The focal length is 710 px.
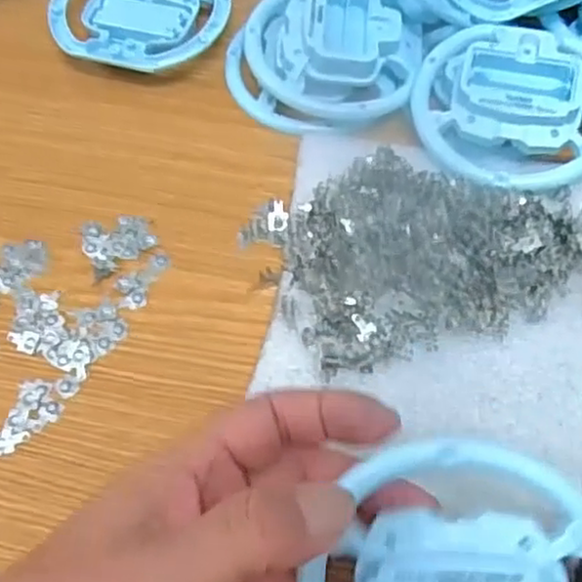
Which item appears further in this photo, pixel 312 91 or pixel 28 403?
pixel 312 91

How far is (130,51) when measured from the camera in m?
0.41

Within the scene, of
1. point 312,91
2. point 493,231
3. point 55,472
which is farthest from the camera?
point 312,91

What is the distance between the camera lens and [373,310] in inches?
12.89

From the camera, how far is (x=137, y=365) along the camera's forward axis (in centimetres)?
33.3

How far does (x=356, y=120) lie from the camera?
0.38 metres

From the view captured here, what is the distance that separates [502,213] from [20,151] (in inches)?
10.53

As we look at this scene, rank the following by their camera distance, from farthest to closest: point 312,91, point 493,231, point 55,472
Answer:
point 312,91 → point 493,231 → point 55,472

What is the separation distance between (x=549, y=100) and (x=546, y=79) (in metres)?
0.02

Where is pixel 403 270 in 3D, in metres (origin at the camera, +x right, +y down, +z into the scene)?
(0.053, -0.010, 0.335)

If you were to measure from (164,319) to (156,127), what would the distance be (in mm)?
123

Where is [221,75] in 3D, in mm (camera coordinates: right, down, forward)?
(-41, -127, 416)

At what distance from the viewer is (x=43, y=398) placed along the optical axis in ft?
1.06

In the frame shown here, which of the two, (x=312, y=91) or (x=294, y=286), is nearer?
(x=294, y=286)

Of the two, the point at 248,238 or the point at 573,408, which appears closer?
the point at 573,408

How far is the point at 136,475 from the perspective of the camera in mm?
230

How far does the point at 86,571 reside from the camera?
7.95 inches

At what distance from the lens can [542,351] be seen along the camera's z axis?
327 millimetres

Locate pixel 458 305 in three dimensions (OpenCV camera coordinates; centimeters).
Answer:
(7.7, 0.6, 33.0)

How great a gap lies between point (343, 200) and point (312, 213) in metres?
0.02

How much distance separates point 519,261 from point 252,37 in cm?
19.3

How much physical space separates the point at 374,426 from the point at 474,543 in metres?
0.05

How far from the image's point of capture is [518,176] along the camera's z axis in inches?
14.09
